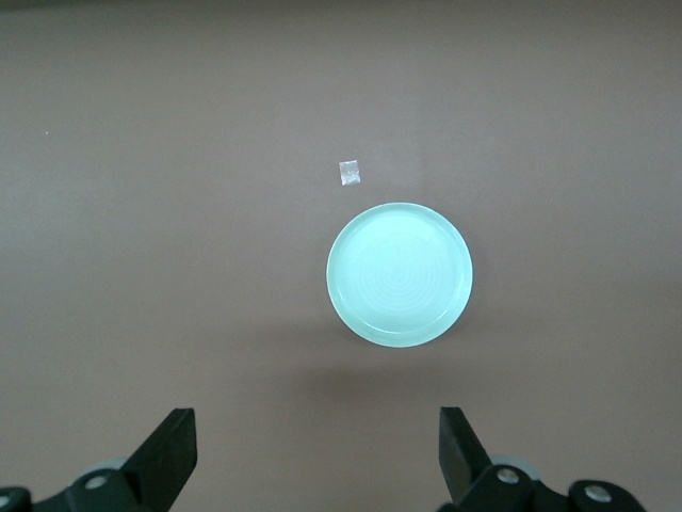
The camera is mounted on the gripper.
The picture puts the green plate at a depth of 20.9 in.
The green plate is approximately 7.2 in in width.
